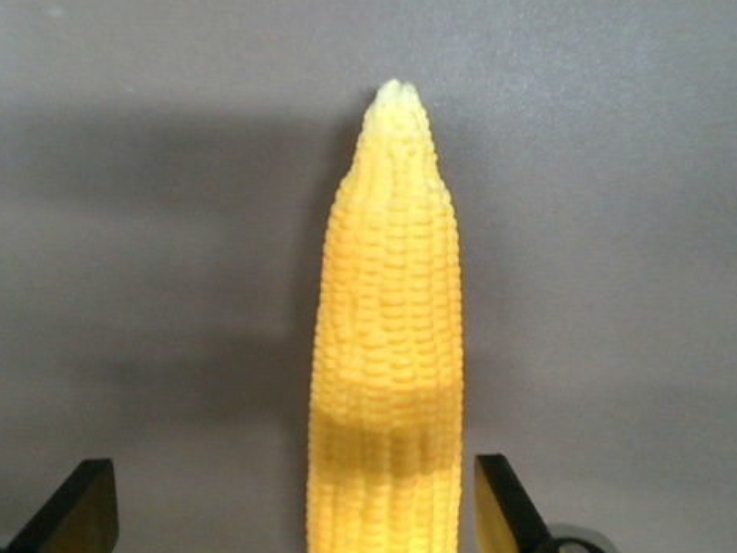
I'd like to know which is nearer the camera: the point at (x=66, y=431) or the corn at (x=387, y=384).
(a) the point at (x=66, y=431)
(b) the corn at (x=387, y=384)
(b) the corn at (x=387, y=384)
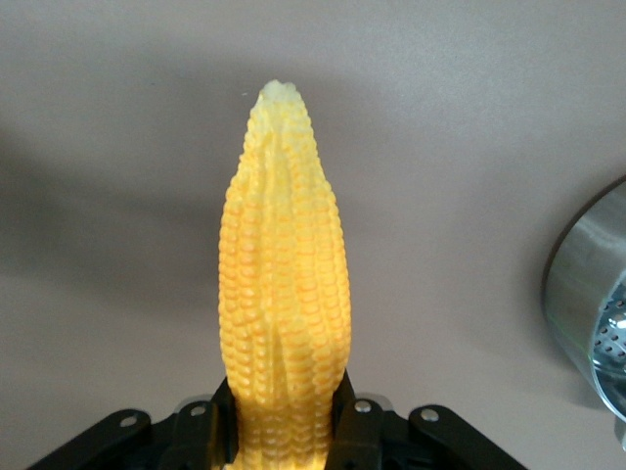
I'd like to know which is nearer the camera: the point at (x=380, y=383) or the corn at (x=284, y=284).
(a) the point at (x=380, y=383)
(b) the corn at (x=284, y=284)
(b) the corn at (x=284, y=284)
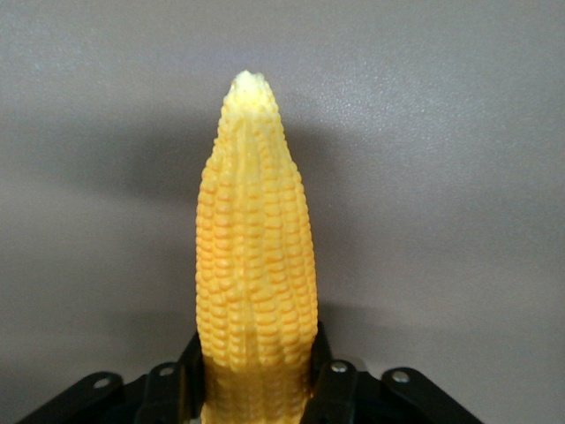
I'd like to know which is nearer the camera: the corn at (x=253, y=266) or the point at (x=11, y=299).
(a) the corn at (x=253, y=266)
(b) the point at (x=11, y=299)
(a) the corn at (x=253, y=266)
